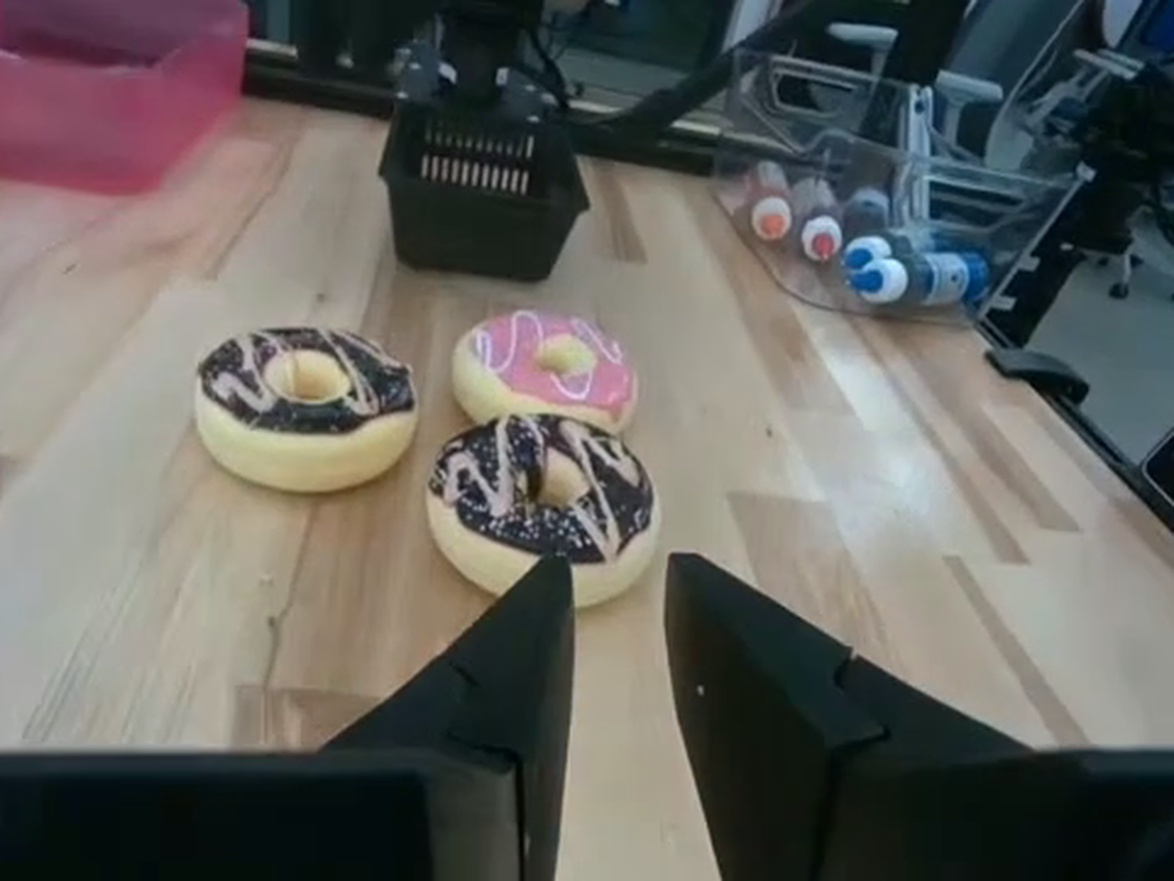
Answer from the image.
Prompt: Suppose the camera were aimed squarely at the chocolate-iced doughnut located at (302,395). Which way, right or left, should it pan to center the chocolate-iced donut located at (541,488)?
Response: Right.

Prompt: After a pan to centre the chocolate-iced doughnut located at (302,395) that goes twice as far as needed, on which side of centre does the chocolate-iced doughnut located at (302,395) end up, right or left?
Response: Right.

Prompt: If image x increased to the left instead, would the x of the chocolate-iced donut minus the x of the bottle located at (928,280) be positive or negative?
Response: Positive.

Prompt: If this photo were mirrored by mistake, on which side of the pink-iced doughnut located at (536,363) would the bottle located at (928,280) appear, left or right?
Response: Left.

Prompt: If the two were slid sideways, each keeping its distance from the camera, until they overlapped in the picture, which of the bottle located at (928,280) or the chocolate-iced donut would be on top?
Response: The chocolate-iced donut.

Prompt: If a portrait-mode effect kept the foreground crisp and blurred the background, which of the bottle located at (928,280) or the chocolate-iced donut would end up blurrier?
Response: The bottle.

